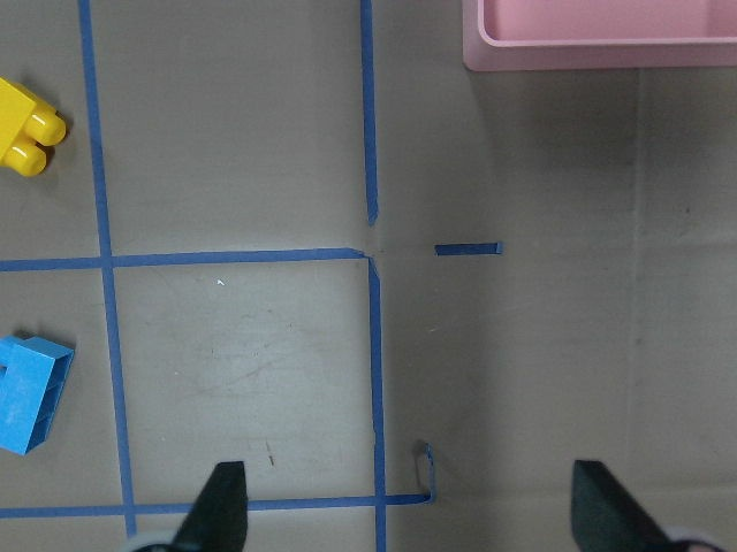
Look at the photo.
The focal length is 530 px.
teleop check: sideways distance from claw to the box seen at (599, 52)?
[A] right by 15cm
[B] left by 15cm
A
If the gripper moves 60cm in the direction it points, is it still short of the box seen at (599, 52), or not?
[A] Yes
[B] No
B
